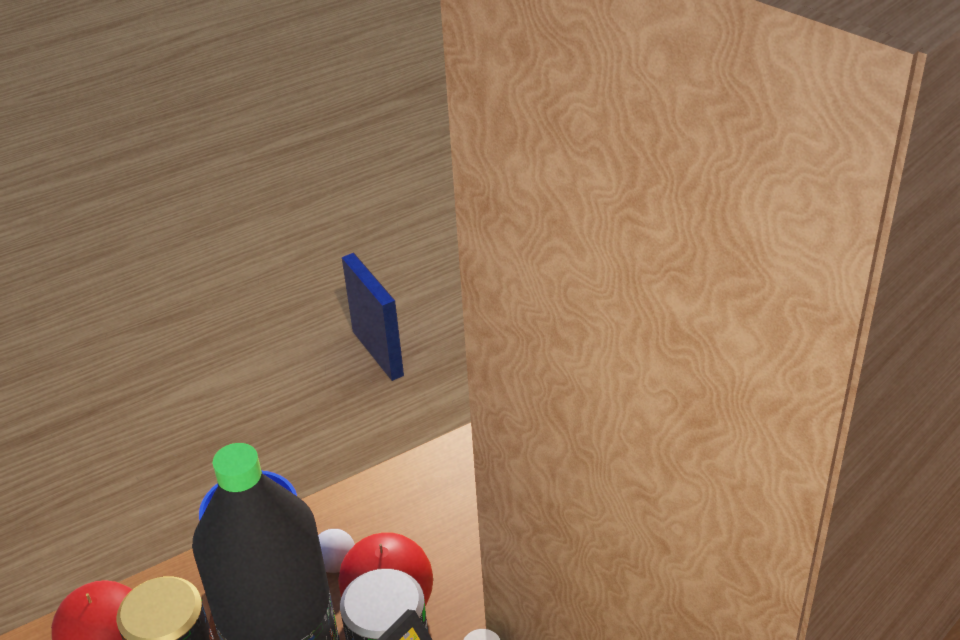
The distance from the bottle @ (261, 556) to the point at (373, 539) is 0.241 metres.
Measured from the camera, the ball @ (334, 548) sits behind the point at (624, 334) by 0.432 metres.
The distance of the point at (435, 421) from the ball @ (334, 548) is about 1.496 metres.
The bottle @ (261, 556) is at a depth of 0.853 metres.
In the real scene, the point at (686, 220) and the point at (624, 334) are separated by 0.101 metres, point to point.
Going straight from the point at (729, 52) to the point at (80, 431) covers 2.339 metres.
Between the point at (435, 421) and the point at (729, 52), the one that lies farther from the camera is the point at (435, 421).
